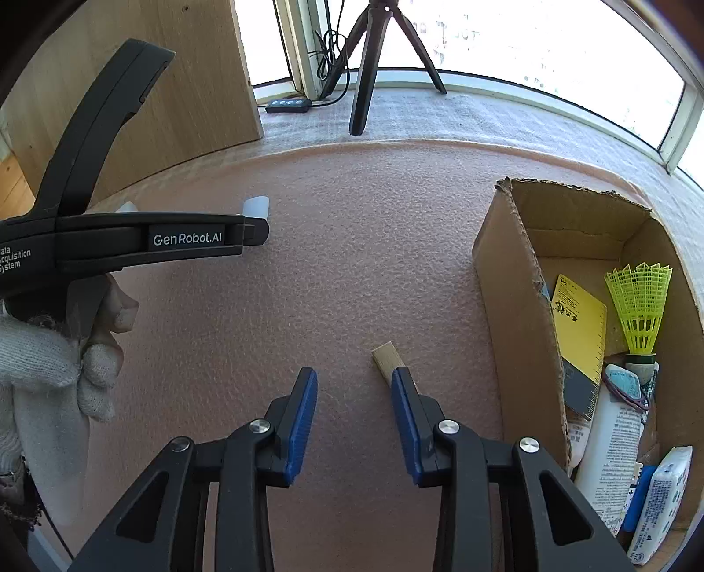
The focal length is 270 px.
From the viewpoint of this photo, the yellow card @ (576, 321) is 12.3 cm away.
Between the yellow card @ (576, 321) and the open cardboard box @ (511, 273), the distance is 6.9 cm.
From where the picture was taken, the open cardboard box @ (511, 273) is about 10.9 cm away.
In terms of distance to the camera, between point (225, 236) and point (163, 284) the larger belongs to point (163, 284).
Out of the cap @ (257, 207) and point (255, 326), the one further from the camera is the cap @ (257, 207).
Relative to the camera, point (211, 320) sits at a depth of 16.5 cm.
